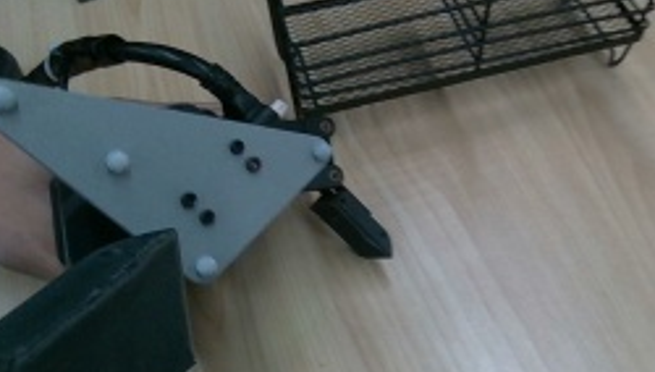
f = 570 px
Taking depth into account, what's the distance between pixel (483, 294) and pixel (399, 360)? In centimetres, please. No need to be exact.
It comes to 5 centimetres.
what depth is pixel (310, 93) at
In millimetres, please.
Maybe 333 millimetres.
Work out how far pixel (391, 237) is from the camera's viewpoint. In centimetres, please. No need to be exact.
Depth: 29 centimetres.
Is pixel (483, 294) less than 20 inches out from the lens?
yep
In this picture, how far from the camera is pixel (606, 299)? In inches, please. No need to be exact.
Maybe 10 inches.
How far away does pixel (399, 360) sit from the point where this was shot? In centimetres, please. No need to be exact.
Pixel (399, 360) sits about 25 centimetres away.
